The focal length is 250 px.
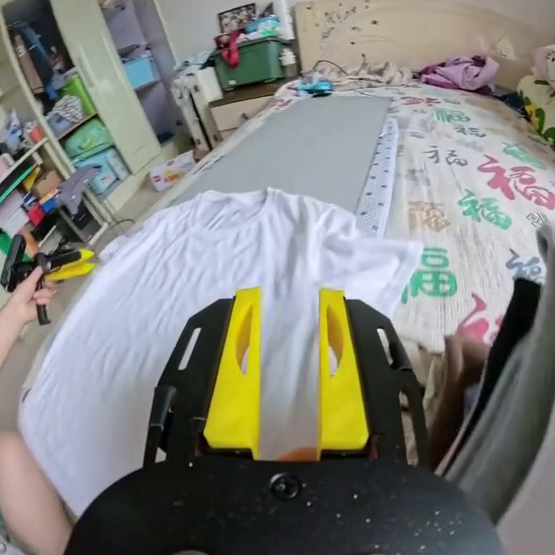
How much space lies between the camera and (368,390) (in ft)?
0.221

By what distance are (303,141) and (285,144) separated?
5.9 cm

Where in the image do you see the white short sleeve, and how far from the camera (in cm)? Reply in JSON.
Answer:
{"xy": [218, 281], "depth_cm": 39.7}

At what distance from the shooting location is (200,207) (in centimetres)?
56.8

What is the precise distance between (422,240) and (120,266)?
0.617 metres

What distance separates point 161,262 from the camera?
18.53 inches

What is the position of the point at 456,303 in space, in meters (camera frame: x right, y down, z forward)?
(0.246, 0.032, 0.285)

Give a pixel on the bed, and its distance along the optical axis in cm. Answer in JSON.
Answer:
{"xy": [482, 194], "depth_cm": 40.2}

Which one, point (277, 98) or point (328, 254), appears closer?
point (328, 254)

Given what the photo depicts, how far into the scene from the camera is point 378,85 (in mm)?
1147

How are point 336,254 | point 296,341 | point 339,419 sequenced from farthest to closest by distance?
point 336,254 > point 296,341 > point 339,419

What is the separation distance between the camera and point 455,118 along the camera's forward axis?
2.341 feet

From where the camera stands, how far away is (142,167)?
2.196 metres

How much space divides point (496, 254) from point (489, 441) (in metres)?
0.360

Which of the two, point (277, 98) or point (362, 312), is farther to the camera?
point (277, 98)

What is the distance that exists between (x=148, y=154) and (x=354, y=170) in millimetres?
2482

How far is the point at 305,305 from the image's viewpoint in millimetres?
329

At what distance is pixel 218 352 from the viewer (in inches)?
3.25

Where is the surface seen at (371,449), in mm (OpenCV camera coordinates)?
(25, 45, 53)
